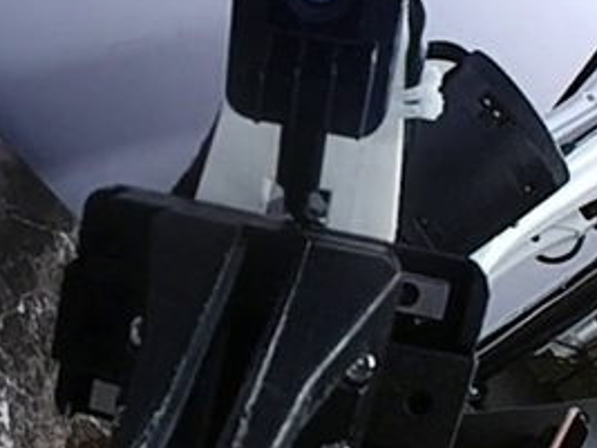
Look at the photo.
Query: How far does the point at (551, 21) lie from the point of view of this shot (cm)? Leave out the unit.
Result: 67.0
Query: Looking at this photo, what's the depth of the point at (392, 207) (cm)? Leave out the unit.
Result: 19.4
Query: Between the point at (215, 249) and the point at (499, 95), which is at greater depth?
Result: point at (499, 95)
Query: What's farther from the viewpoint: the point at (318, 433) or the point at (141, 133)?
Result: point at (141, 133)
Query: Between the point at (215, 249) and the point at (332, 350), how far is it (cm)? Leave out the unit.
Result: 3.5
